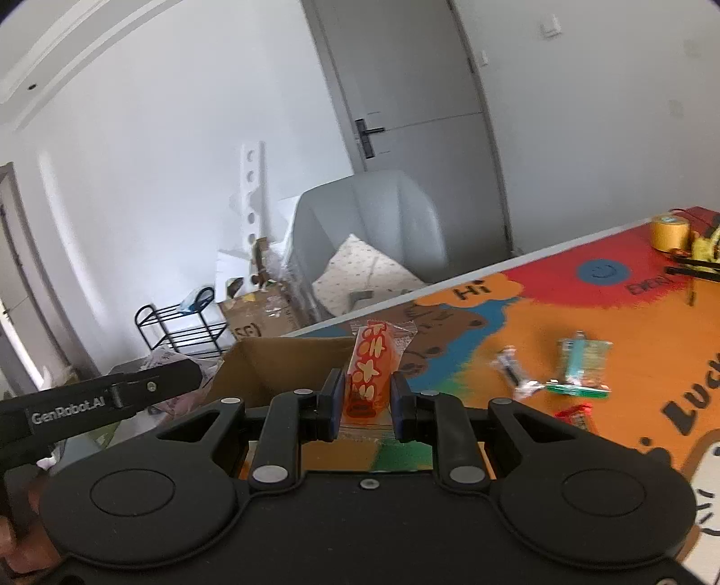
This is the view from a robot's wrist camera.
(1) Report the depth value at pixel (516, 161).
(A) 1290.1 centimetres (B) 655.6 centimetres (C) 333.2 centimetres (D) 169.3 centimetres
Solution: (D) 169.3 centimetres
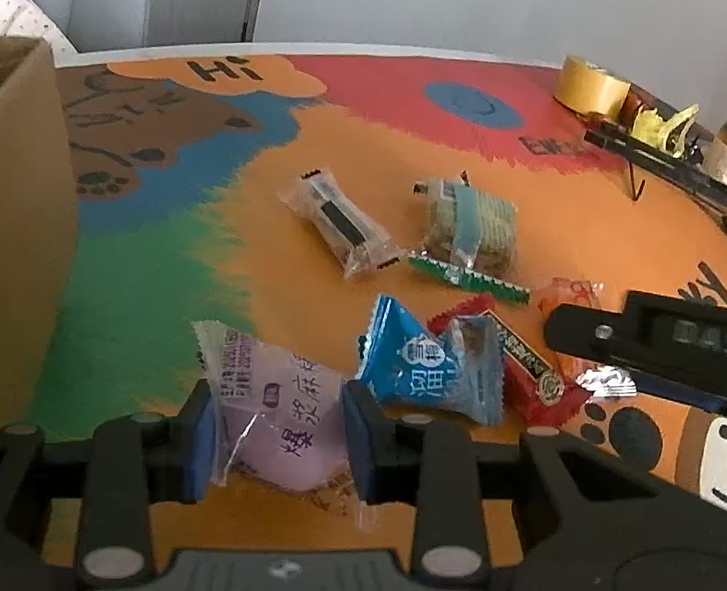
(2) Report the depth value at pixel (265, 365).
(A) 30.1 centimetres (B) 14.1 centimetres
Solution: (B) 14.1 centimetres
